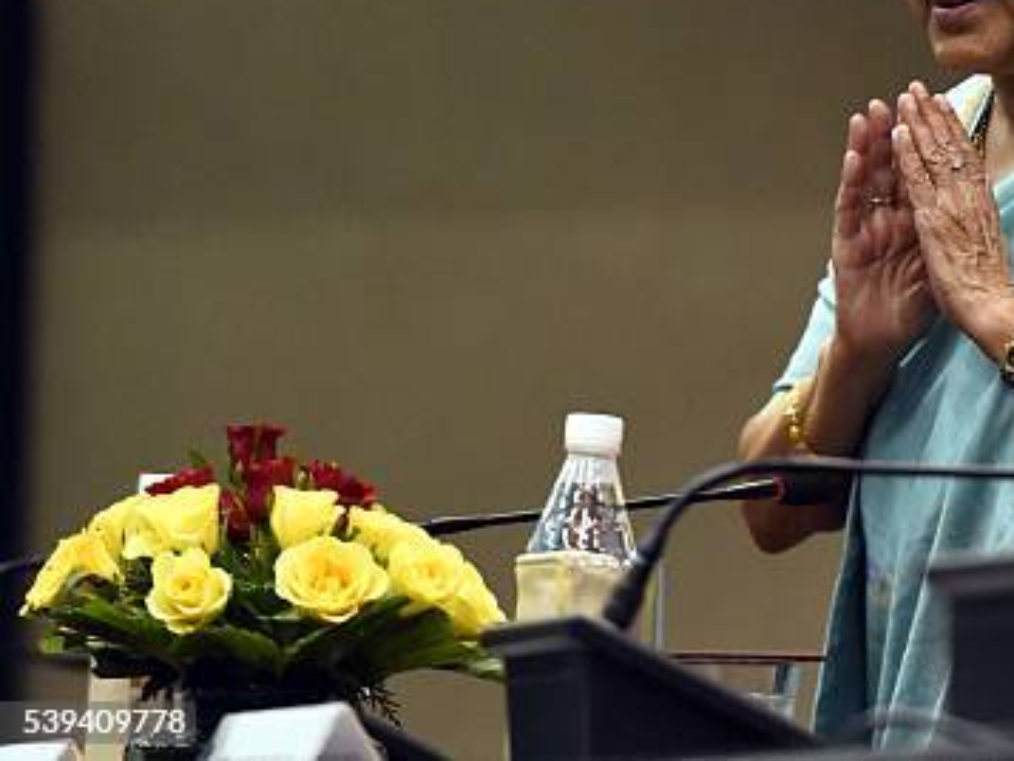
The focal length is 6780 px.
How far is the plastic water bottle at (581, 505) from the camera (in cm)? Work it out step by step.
Edge pixels: (622, 417), (551, 620)
Physical size across the line of sight ≈ 14.1 cm
Apparent size = sqrt((622 - 551)^2 + (620 - 417)^2) = 215 px
Distance from the camera = focal length * physical size / apparent size = 6780 * 14.1 / 215 = 444.6 cm
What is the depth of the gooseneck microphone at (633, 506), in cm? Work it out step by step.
Edge pixels: (424, 529), (782, 484)
Physical size across the line of sight ≈ 24.3 cm
Apparent size = sqrt((782 - 424)^2 + (529 - 484)^2) = 361 px
Distance from the camera = focal length * physical size / apparent size = 6780 * 24.3 / 361 = 456.4 cm
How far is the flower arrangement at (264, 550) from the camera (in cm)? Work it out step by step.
Edge pixels: (39, 565), (506, 617)
Physical size across the line of sight ≈ 29.8 cm
Apparent size = sqrt((506 - 39)^2 + (617 - 565)^2) = 470 px
Distance from the camera = focal length * physical size / apparent size = 6780 * 29.8 / 470 = 429.9 cm
